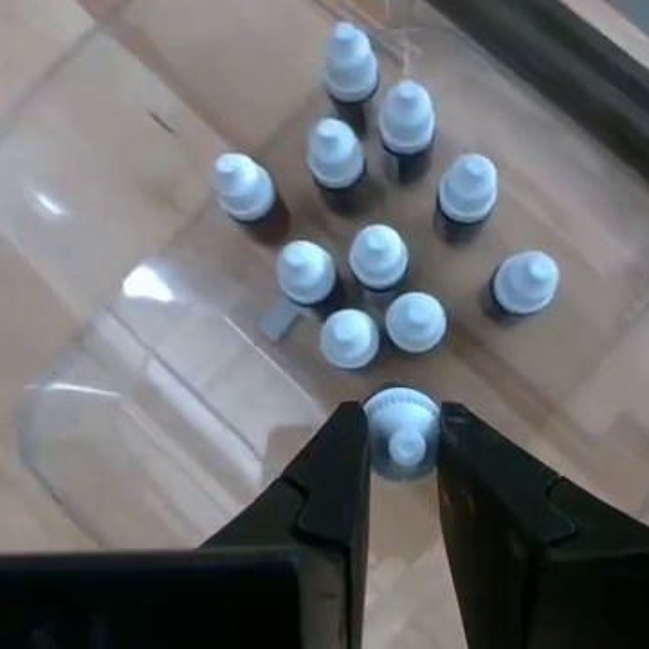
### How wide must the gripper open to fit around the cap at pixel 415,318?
About 1.7 centimetres

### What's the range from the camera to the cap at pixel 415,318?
About 16.9 centimetres

